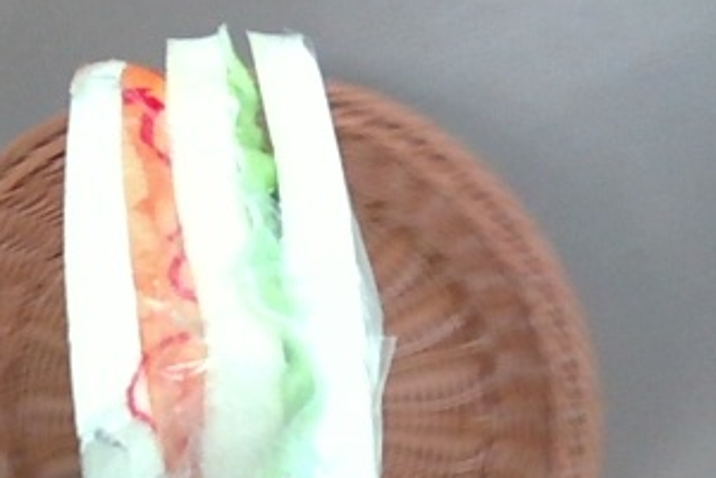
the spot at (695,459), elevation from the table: 0.0 cm
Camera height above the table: 42.1 cm
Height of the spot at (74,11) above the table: 0.0 cm
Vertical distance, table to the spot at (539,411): 4.3 cm
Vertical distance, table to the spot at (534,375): 4.3 cm
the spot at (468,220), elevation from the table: 5.5 cm
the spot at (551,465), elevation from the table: 4.9 cm
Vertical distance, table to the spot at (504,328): 3.3 cm
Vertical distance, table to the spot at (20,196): 4.7 cm
